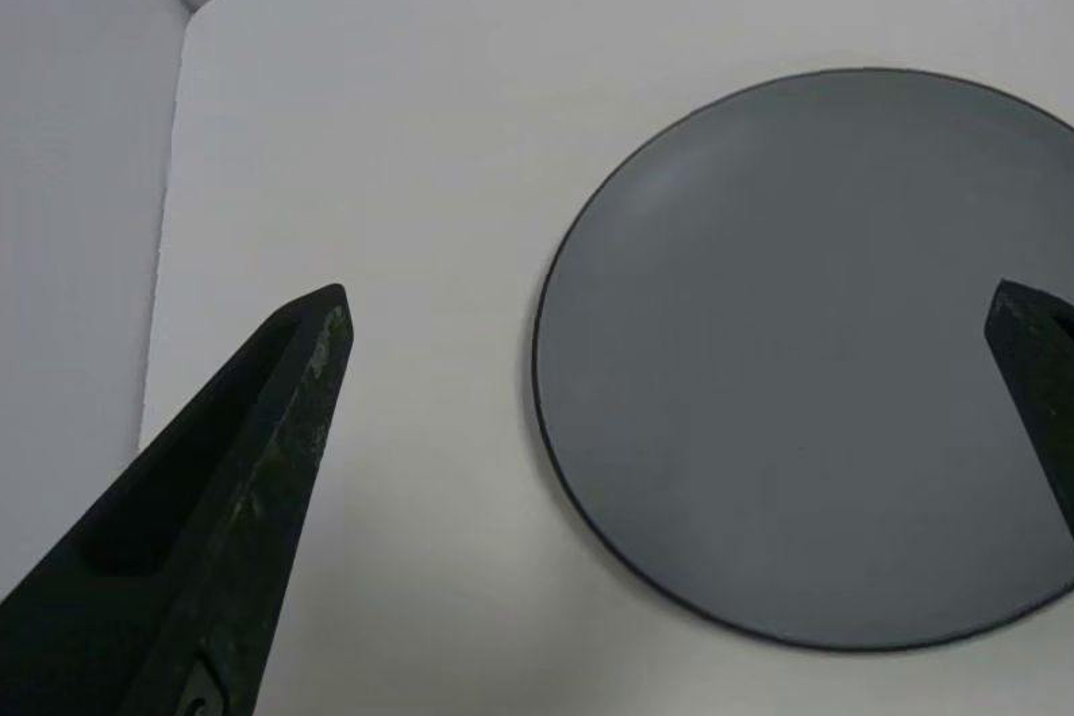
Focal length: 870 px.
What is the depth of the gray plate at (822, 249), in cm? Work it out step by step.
True span: about 22.3 cm
Edge pixels: (700, 615), (1009, 96)
Span in the image = sqrt((1009 - 700)^2 + (615 - 96)^2) = 604 px
Distance = focal length * true span / span in the image = 870 * 22.3 / 604 = 32.1 cm
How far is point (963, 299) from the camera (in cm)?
31.3
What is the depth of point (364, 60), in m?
0.48
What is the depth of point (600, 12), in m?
0.44
